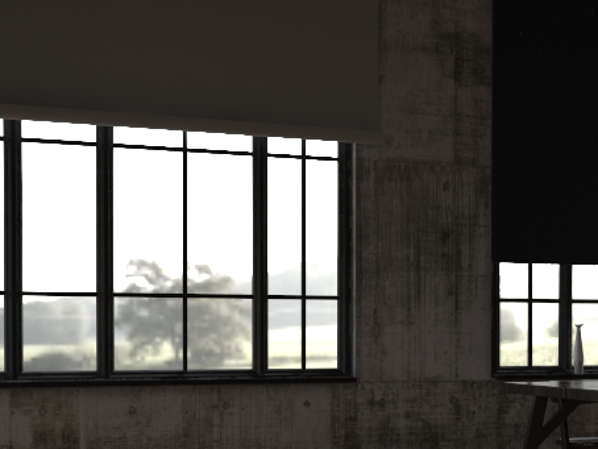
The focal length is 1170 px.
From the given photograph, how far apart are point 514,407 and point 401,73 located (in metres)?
2.73

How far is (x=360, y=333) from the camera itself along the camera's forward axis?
869cm

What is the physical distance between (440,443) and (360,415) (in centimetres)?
70

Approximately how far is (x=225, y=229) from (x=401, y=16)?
212 cm

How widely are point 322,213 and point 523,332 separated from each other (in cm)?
193

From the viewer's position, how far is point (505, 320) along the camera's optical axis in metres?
9.19

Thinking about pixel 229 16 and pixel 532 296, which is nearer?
pixel 229 16

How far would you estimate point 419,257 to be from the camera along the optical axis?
8.89 meters

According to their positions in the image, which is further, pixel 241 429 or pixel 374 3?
pixel 374 3

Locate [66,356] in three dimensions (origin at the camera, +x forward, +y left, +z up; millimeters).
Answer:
(8115, 1593, -910)

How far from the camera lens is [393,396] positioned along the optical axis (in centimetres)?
873

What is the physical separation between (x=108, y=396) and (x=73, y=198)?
4.55ft

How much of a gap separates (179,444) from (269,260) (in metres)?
1.49

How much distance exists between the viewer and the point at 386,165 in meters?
8.88

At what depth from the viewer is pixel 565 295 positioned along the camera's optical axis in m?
9.35

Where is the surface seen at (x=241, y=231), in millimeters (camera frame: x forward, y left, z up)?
(8584, 411, -54)

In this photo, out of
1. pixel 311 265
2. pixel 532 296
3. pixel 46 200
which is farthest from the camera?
pixel 532 296

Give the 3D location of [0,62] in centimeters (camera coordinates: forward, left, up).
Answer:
(804, 195, 105)

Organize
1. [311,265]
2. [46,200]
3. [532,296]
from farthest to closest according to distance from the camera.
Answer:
[532,296] → [311,265] → [46,200]

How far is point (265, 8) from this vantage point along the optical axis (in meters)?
8.64

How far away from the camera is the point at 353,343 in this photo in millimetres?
8704

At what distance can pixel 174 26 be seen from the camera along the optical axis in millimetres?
8419

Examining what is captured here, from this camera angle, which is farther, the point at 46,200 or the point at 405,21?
the point at 405,21
